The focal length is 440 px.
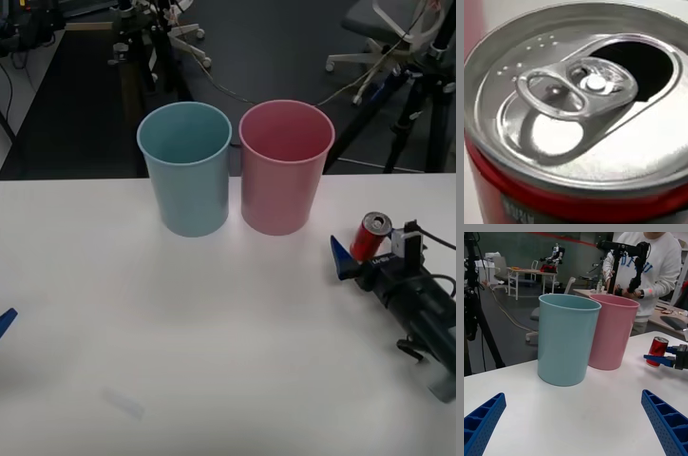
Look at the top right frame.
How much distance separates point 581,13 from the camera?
0.325ft

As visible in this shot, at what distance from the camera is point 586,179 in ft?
0.222

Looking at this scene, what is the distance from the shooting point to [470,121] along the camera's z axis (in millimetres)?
74

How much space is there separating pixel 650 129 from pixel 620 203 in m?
0.014

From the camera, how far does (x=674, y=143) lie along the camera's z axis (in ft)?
0.240

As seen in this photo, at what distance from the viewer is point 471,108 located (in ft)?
0.254

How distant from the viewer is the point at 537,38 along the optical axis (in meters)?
0.094

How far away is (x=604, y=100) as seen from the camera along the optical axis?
0.080 meters

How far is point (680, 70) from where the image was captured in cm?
8.6

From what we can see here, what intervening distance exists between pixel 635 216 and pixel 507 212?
0.068 feet

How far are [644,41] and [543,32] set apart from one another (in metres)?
0.022

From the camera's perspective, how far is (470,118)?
0.075 metres

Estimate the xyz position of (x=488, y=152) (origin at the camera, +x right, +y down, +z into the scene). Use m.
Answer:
(-0.014, 0.006, 0.069)

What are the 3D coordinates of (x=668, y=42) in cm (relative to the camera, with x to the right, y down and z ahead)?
(2.0, -1.5, 9.3)

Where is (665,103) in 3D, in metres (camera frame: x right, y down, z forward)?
(0.016, -0.002, 0.080)
